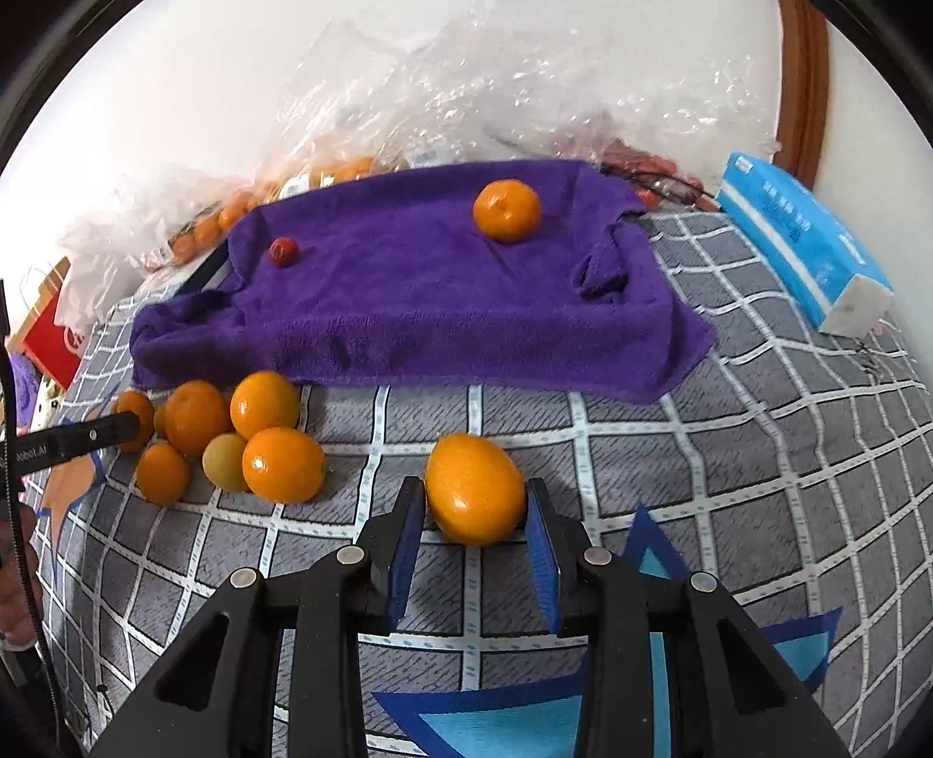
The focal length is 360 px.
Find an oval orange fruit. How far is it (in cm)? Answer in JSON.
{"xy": [476, 490], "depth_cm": 10.1}
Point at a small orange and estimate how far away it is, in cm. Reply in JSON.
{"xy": [506, 210], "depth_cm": 19.6}
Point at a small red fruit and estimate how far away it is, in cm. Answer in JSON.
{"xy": [283, 252], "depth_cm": 23.5}
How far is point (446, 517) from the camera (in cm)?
10.2
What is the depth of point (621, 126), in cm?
27.8
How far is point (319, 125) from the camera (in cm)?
28.5
